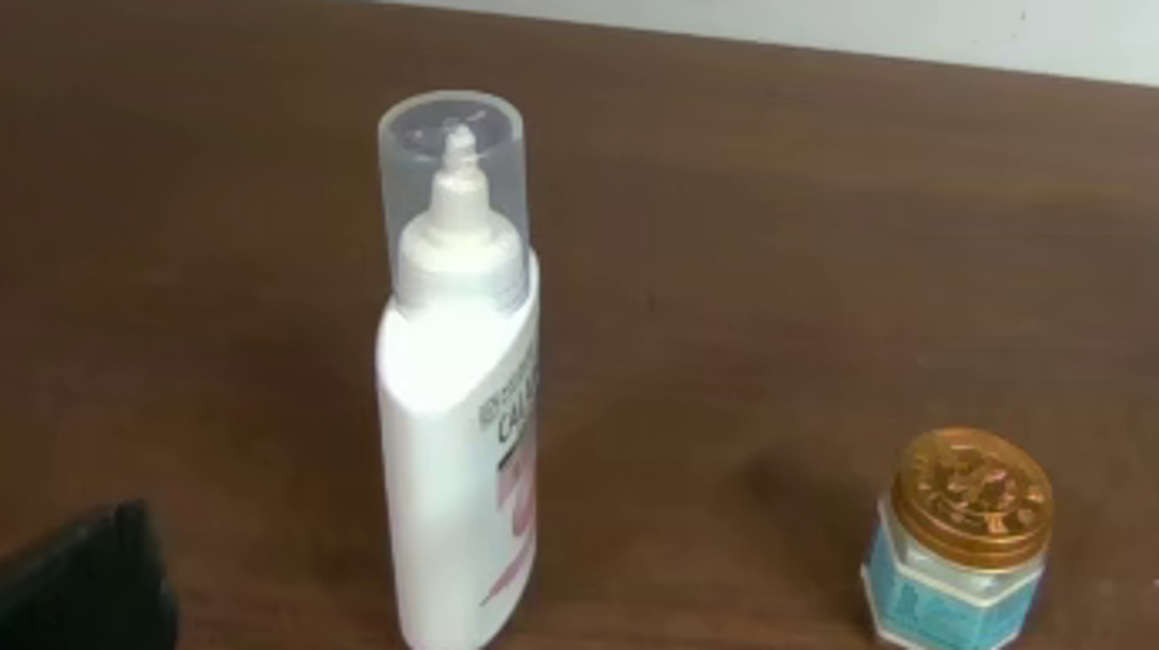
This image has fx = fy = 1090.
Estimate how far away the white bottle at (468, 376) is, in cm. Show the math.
True size ≈ 3.4 cm
Opposite edges: (380, 376), (534, 376)
Size in pixels = 534 − 380 = 154 px
Depth = focal length × true size ÷ size in pixels = 1090 × 3.4 ÷ 154 = 24.1 cm
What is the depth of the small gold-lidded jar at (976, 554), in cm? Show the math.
True size ≈ 4.1 cm
Opposite edges: (879, 522), (1041, 576)
Size in pixels = √((1041 − 879)² + (576 − 522)²) = 171 px
Depth = focal length × true size ÷ size in pixels = 1090 × 4.1 ÷ 171 = 26.1 cm
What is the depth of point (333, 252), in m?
0.416
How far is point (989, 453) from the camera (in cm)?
27.7
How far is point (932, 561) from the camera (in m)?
0.265
